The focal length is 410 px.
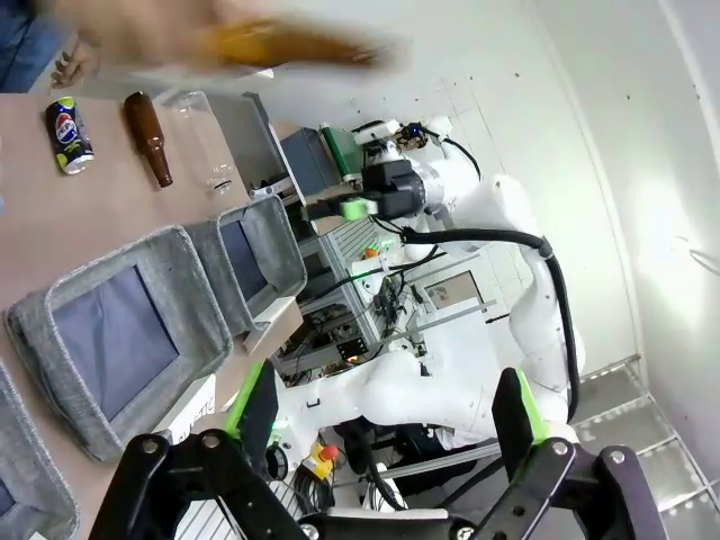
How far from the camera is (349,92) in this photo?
114.88 inches

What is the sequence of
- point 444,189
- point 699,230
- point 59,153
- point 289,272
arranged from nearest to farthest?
point 59,153 → point 444,189 → point 289,272 → point 699,230

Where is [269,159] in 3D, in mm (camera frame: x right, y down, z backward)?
(-722, -933, -3117)

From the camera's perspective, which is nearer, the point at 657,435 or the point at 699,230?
the point at 699,230

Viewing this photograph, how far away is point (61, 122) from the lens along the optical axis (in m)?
0.45

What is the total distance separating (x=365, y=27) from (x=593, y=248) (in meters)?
2.39

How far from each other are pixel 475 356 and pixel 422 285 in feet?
3.05

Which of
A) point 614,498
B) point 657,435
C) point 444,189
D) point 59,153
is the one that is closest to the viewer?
point 614,498

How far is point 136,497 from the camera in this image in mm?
76

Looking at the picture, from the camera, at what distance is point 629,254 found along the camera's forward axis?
8.532ft

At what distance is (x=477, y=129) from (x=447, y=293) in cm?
121.9

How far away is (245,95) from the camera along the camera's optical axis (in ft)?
10.18

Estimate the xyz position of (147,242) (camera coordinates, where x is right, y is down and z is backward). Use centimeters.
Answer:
(-32.0, -5.1, -55.8)

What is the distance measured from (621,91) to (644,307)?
1.61 m

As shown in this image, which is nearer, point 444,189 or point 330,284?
point 444,189

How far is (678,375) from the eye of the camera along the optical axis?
219.5cm

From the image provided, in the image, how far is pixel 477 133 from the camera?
278.4 cm

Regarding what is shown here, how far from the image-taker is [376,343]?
6.363 ft

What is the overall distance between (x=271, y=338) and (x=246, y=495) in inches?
32.53

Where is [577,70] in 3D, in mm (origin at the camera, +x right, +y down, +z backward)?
(1499, -1415, -2277)

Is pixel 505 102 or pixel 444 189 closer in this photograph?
pixel 444 189

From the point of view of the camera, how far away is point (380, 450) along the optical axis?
286.3 centimetres

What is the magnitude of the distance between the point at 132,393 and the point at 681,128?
2374 millimetres
